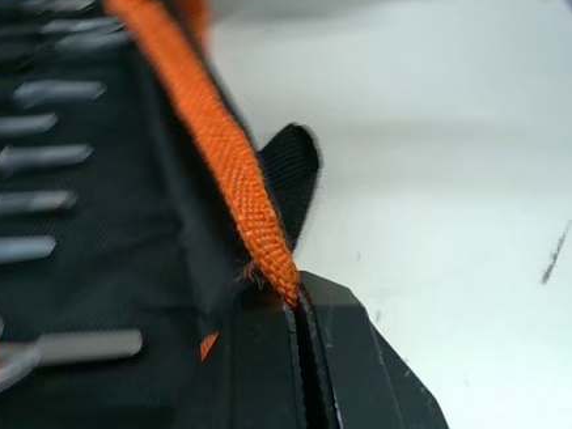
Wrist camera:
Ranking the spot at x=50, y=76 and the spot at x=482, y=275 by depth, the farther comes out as the spot at x=50, y=76.
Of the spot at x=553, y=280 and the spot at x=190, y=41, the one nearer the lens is the spot at x=553, y=280.
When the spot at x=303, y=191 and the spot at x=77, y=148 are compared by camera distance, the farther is the spot at x=77, y=148.
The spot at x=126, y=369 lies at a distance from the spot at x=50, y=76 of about 0.117 m.
